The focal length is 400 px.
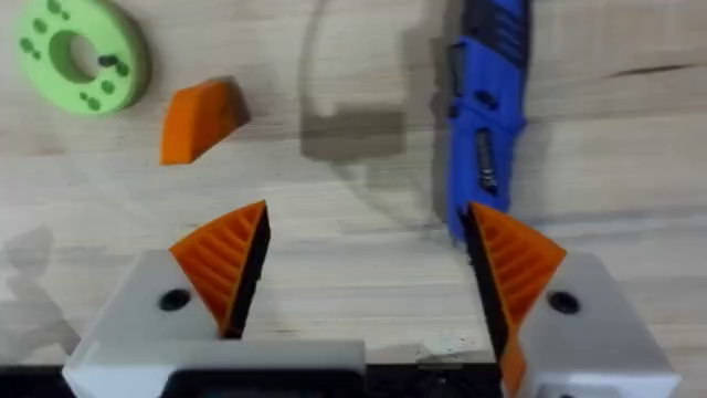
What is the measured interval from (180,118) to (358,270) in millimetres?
202

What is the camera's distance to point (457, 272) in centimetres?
36.9

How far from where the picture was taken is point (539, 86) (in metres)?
0.302

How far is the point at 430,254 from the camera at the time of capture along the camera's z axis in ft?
1.191

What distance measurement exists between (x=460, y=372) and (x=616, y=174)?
9.19 inches

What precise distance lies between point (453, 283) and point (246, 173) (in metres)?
0.211

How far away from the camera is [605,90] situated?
0.300 meters

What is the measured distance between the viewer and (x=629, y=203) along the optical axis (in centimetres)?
33.3

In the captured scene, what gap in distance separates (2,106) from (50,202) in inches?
3.45

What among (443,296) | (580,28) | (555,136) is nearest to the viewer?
(580,28)

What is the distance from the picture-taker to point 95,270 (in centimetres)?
39.2

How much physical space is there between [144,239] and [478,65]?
1.064 feet

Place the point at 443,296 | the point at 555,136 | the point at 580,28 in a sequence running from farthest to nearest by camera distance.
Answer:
the point at 443,296, the point at 555,136, the point at 580,28

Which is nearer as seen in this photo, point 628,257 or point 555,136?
point 555,136

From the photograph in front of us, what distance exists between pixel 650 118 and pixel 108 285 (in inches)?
19.64

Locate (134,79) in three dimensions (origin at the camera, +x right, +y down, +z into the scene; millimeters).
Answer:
(-166, -84, 299)

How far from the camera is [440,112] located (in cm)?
31.4

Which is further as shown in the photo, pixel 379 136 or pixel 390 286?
pixel 390 286

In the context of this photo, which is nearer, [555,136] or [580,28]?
[580,28]

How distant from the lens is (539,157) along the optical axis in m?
0.323

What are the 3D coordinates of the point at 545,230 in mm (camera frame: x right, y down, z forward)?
(161, 33, 348)

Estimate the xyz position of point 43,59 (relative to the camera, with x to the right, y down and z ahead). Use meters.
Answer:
(-0.230, -0.098, 0.295)

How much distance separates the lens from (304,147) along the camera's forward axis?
0.331m
